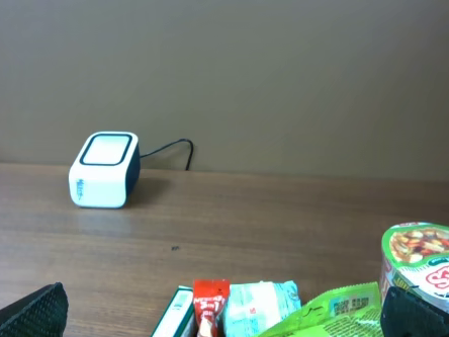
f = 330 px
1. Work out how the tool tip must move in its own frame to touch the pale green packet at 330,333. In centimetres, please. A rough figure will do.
7 cm to the right, 12 cm down and 9 cm forward to get there.
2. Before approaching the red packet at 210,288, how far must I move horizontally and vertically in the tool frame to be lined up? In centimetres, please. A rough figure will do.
Aligning the claw with the red packet at 210,288 in the tool frame takes 1 cm to the left and 14 cm down.
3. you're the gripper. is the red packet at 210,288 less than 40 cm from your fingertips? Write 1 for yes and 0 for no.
1
